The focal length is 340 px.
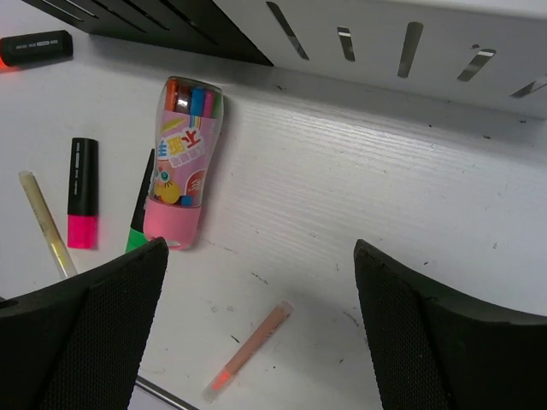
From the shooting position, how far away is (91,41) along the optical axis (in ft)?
1.013

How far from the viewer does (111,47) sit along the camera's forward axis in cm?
30.3

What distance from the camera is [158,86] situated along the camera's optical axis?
0.293 meters

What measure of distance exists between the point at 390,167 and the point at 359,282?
0.128m

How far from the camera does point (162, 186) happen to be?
9.98 inches

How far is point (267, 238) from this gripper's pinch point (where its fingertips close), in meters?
0.126

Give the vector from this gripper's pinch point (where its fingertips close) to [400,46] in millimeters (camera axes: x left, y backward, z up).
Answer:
(-66, -7, 94)

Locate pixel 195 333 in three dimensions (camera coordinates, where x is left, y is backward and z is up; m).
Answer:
(0.071, -0.303, -0.112)

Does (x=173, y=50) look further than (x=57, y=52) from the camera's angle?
No

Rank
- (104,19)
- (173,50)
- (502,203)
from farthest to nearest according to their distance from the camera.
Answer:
1. (173,50)
2. (104,19)
3. (502,203)

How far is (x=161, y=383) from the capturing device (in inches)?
12.60

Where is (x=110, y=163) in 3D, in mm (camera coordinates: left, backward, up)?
(154, -314, 44)

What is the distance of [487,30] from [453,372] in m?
0.121

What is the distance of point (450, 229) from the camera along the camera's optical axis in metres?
0.234

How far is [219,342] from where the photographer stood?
0.297 m

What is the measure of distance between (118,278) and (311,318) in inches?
7.68

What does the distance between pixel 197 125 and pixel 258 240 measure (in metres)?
0.103

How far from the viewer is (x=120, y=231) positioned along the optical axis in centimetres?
31.8

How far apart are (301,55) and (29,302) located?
0.639ft

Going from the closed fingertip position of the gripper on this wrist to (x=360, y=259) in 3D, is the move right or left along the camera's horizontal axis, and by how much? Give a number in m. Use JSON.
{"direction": "right", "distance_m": 0.042}

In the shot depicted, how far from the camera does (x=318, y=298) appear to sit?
0.874 ft

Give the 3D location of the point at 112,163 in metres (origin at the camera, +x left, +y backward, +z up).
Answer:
(0.152, -0.314, 0.044)

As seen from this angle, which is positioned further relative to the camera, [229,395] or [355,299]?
[229,395]

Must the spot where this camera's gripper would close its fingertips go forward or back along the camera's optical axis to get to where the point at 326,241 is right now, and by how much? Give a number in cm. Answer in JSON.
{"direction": "forward", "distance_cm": 11.1}

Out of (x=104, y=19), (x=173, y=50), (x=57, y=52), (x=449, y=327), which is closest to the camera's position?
(x=449, y=327)

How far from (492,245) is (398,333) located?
173mm

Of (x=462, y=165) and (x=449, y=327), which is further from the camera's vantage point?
(x=462, y=165)
